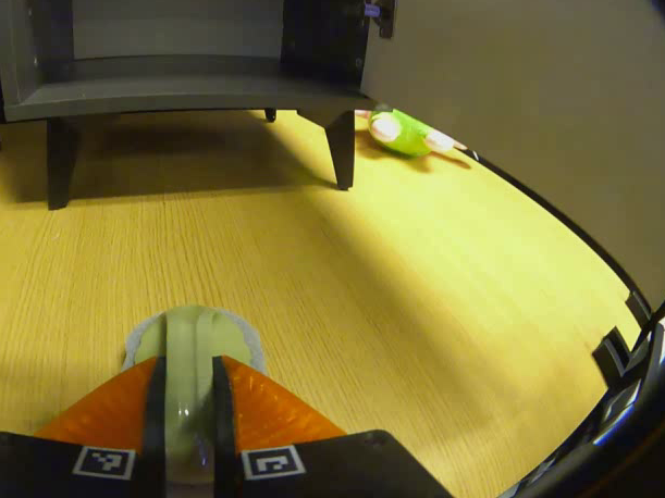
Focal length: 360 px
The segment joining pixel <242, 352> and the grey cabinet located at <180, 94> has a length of 8.9 inches.
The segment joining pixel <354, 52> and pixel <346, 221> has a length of 8.3 inches.
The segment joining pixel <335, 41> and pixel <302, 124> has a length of 9.1 inches.
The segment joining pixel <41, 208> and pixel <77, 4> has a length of 14.1 inches.
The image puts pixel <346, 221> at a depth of 14.7 inches.
